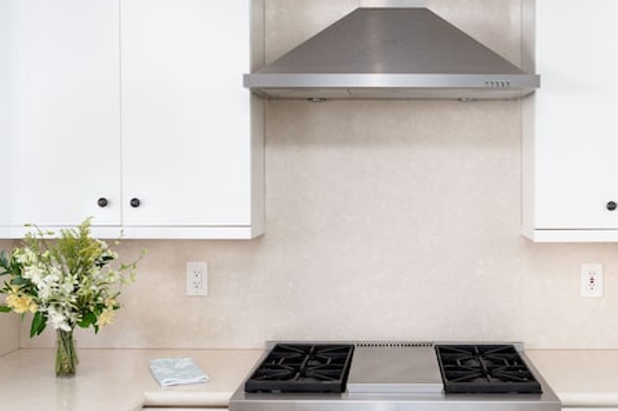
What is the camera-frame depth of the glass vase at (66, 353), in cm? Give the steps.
Opposite edges: (68, 331), (65, 377)
Actual size across the view ≈ 14.7 cm
Size in pixels = √((68 − 65)² + (377 − 331)²) = 46 px
Focal length ≈ 680 px
Depth = focal length × actual size / size in pixels = 680 × 14.7 / 46 = 217.3 cm
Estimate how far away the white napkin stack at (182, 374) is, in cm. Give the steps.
Opposite edges: (153, 378), (207, 374)
Actual size across the view ≈ 16.9 cm
Size in pixels = √((207 − 153)² + (378 − 374)²) = 54 px
Depth = focal length × actual size / size in pixels = 680 × 16.9 / 54 = 212.8 cm
